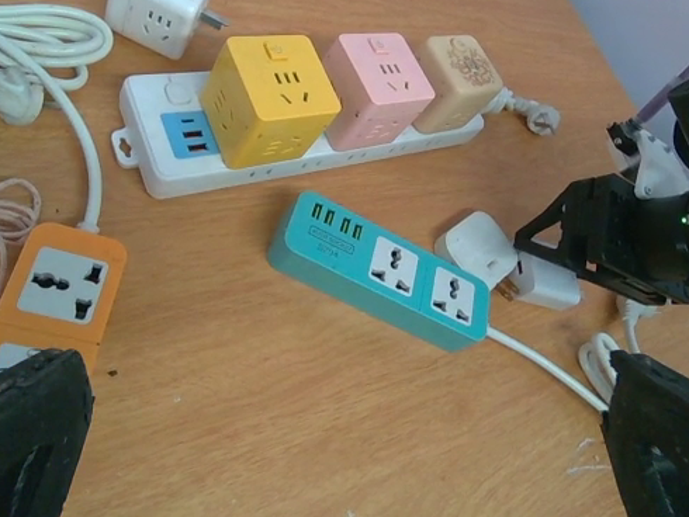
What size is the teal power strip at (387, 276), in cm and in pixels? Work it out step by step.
Real size ≈ 16.0 cm
Opposite edges: (282, 224), (487, 326)
Size in pixels = √((487 - 282)² + (326 - 224)²) = 229 px
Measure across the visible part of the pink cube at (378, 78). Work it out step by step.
Real size ≈ 7.8 cm
Opposite edges: (377, 34), (381, 143)
Size in pixels = √((381 - 377)² + (143 - 34)²) = 109 px
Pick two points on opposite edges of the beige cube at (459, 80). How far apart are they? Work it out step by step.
Real size ≈ 7.2 cm
Opposite edges: (456, 126), (463, 35)
Size in pixels = √((463 - 456)² + (126 - 35)²) = 91 px
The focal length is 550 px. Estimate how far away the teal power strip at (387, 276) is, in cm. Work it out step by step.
Distance = focal length × real size / size in pixels = 550 × 16.0 / 229 = 38.4 cm
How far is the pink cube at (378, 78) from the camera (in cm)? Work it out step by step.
Distance = focal length × real size / size in pixels = 550 × 7.8 / 109 = 39.4 cm
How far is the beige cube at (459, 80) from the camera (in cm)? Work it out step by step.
Distance = focal length × real size / size in pixels = 550 × 7.2 / 91 = 43.5 cm
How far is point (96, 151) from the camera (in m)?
0.344
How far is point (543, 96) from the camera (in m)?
0.625
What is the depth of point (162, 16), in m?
0.369
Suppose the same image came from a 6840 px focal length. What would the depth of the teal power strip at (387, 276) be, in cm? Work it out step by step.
Distance = focal length × real size / size in pixels = 6840 × 16.0 / 229 = 477.9 cm
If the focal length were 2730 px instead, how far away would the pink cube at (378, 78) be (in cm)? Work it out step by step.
Distance = focal length × real size / size in pixels = 2730 × 7.8 / 109 = 195.4 cm
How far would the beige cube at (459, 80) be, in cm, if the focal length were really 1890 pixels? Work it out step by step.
Distance = focal length × real size / size in pixels = 1890 × 7.2 / 91 = 149.5 cm
